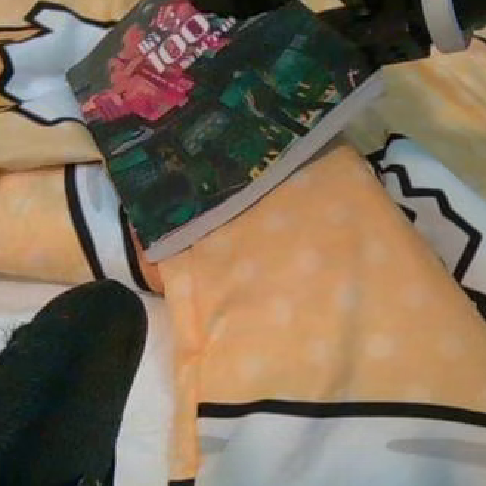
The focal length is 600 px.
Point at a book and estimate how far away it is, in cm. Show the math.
Pixel: (206, 108)
Edge pixels: (111, 178), (306, 8)
Apparent span = √((306 − 111)² + (178 − 8)²) = 259 px
Actual span ≈ 12.8 cm
Depth = focal length × actual span ÷ apparent span = 600 × 12.8 ÷ 259 = 29.7 cm
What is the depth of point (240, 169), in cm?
28.1
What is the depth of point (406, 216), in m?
0.302
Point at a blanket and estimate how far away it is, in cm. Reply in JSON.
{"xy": [362, 473], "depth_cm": 24.0}
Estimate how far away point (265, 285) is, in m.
0.272
